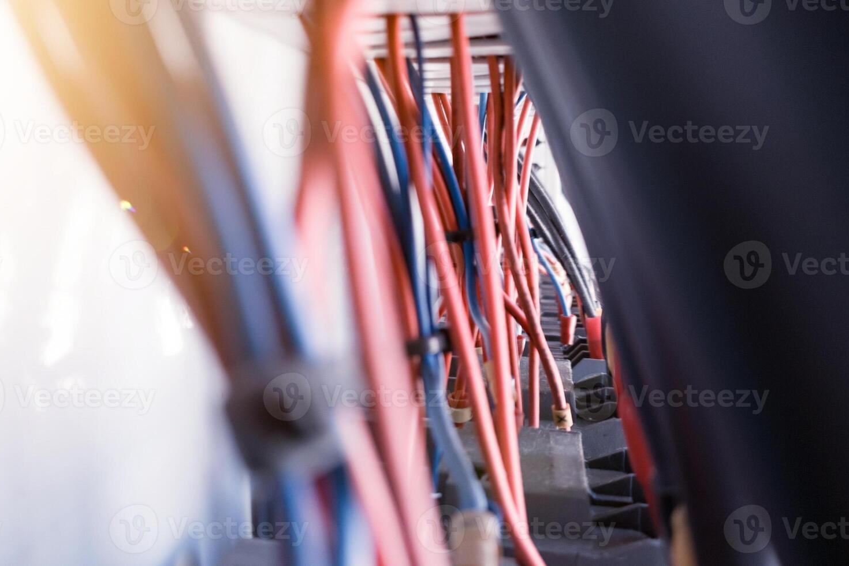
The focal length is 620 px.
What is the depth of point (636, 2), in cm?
11.8
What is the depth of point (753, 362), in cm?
12.3
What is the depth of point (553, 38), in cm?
12.1
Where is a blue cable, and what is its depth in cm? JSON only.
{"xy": [236, 226], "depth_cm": 12.5}
